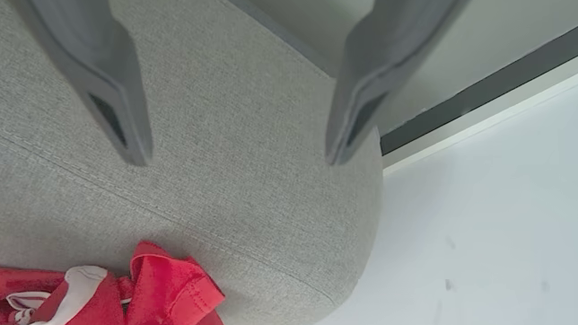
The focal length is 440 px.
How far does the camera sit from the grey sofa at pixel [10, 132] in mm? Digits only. 258
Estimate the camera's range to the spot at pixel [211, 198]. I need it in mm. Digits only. 320
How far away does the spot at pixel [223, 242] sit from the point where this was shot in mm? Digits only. 328
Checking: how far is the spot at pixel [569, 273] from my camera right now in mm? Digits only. 397
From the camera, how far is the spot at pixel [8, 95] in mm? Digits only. 255
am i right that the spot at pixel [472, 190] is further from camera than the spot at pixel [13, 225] Yes.
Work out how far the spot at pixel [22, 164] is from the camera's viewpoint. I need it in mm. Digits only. 266
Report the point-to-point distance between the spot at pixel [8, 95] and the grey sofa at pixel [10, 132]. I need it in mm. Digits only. 23
